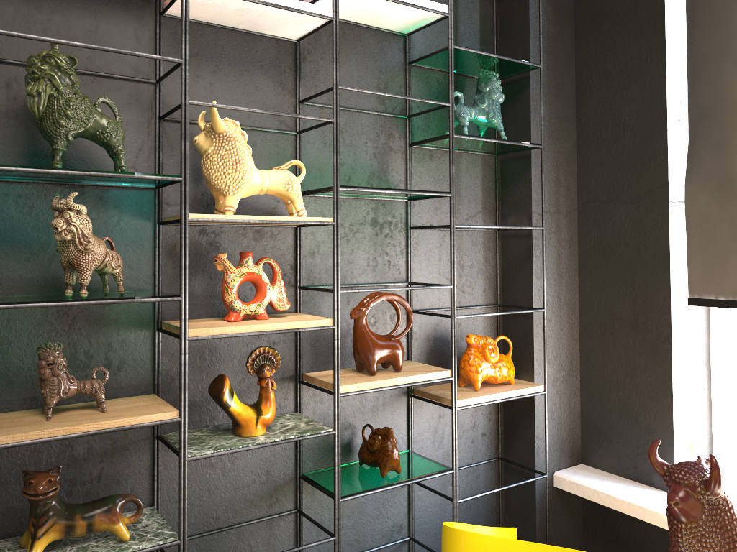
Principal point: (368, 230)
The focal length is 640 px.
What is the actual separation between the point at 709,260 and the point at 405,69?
1.38 meters

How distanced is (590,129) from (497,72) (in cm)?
50

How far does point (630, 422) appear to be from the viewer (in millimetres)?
2638

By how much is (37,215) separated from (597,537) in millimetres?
2564

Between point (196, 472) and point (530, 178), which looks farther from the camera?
point (530, 178)

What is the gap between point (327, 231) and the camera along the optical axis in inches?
93.0

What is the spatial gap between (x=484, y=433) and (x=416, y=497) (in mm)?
421

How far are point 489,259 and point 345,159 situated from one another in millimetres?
836

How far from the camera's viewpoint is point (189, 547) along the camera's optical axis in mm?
2045

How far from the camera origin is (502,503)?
2815mm

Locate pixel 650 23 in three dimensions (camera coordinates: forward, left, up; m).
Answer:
(2.59, -1.15, 0.84)

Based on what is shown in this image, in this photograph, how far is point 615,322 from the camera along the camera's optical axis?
271cm

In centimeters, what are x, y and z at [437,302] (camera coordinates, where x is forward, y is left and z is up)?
(265, -29, -30)

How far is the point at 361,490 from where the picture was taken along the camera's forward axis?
6.92ft

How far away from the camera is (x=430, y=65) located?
262 cm

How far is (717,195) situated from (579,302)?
0.76 meters

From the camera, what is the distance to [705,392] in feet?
8.59

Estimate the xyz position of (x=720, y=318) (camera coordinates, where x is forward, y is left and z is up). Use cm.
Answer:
(262, -145, -36)

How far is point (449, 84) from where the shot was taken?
2359mm

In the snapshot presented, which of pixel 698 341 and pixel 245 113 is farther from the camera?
pixel 698 341

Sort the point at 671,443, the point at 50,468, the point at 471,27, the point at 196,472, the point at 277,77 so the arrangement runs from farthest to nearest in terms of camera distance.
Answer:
1. the point at 471,27
2. the point at 671,443
3. the point at 277,77
4. the point at 196,472
5. the point at 50,468

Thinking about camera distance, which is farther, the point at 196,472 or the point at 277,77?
the point at 277,77

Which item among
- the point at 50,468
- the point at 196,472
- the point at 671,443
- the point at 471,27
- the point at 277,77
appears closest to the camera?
the point at 50,468
